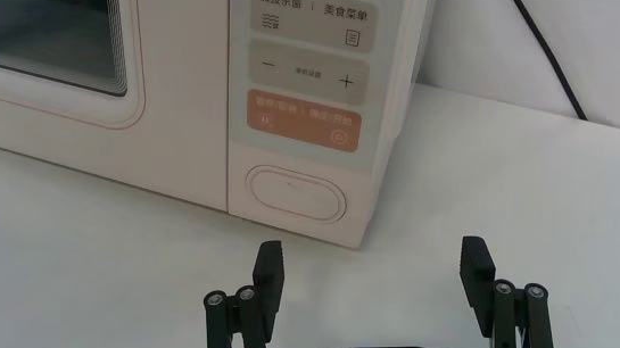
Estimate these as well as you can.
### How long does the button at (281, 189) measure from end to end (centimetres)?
5.6

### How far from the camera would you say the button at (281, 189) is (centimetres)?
24.6

